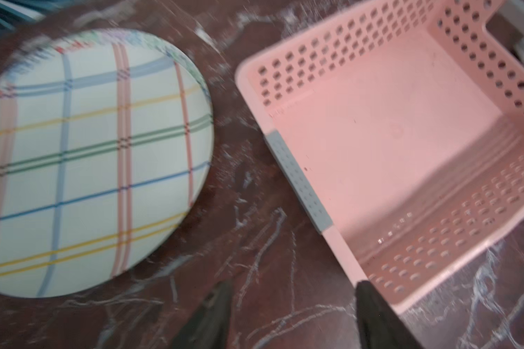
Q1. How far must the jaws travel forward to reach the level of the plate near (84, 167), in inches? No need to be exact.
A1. Approx. 6in.

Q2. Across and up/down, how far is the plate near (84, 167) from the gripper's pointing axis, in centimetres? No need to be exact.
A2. 21cm left; 3cm down.

